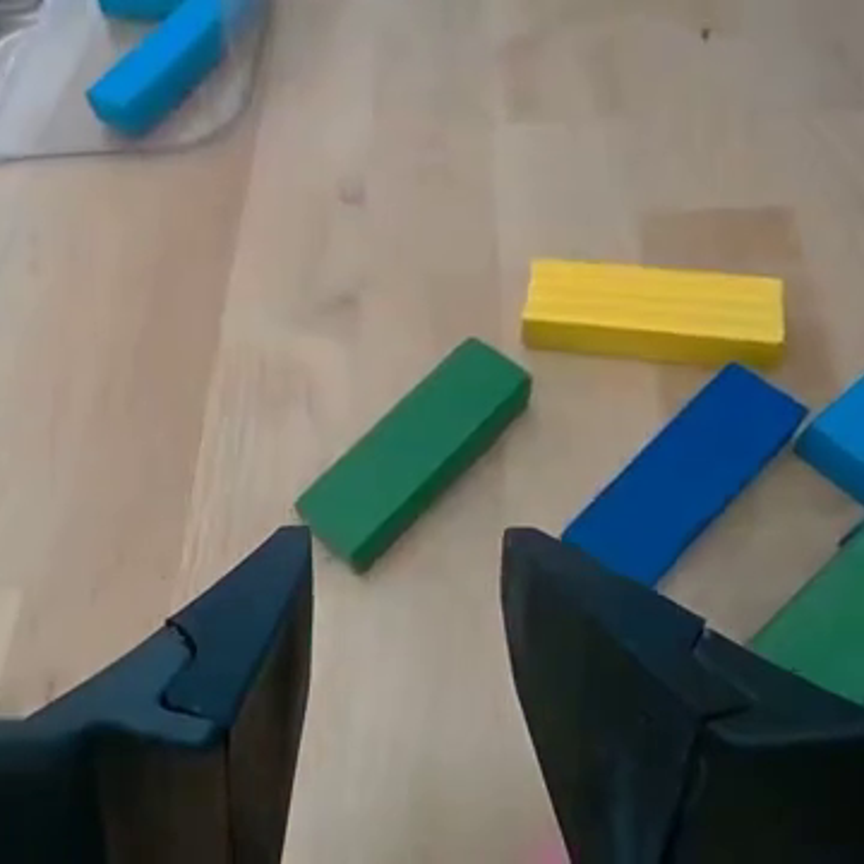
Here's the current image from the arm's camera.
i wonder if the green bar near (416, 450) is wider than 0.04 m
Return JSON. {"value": false}
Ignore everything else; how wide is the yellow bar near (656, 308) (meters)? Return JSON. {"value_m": 0.028}
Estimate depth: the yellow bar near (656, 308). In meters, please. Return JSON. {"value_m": 0.226}
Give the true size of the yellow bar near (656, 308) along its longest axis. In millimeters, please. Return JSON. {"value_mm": 73}
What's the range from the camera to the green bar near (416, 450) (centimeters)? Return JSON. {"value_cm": 21.7}
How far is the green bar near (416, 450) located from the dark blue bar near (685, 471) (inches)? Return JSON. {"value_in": 2.8}
